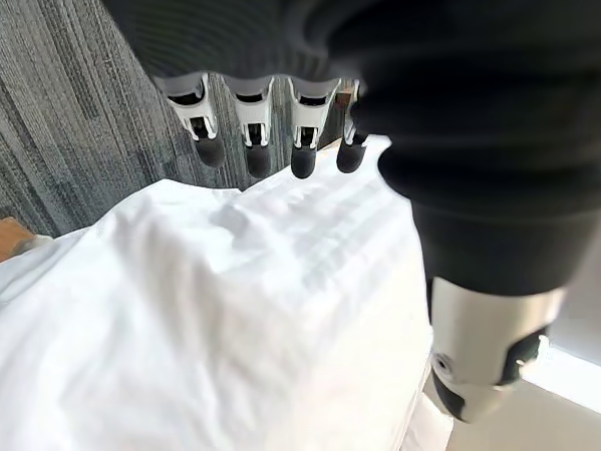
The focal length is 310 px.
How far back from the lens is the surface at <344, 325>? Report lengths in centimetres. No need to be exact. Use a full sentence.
The estimated depth of the surface at <344, 325> from the camera is 27 cm.

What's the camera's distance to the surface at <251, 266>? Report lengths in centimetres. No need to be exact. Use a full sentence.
From the look of it, the surface at <251, 266> is 27 cm from the camera.

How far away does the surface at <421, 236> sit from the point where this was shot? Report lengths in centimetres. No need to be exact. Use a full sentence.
The surface at <421, 236> is at a depth of 6 cm.

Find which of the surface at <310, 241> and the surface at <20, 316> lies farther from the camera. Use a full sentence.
Of the surface at <310, 241> and the surface at <20, 316>, the more remote from the camera is the surface at <310, 241>.

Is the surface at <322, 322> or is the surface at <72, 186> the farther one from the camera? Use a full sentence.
Of the two, the surface at <322, 322> and the surface at <72, 186>, the farther is the surface at <72, 186>.

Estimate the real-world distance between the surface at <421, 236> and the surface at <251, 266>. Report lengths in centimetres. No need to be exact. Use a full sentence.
The estimated distance from the surface at <251, 266> to the surface at <421, 236> is 22 cm.

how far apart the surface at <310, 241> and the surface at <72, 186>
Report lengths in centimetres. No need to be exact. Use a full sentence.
The distance of the surface at <310, 241> from the surface at <72, 186> is about 42 cm.

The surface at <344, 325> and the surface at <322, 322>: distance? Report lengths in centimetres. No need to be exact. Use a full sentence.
The direct distance between the surface at <344, 325> and the surface at <322, 322> works out to 2 cm.

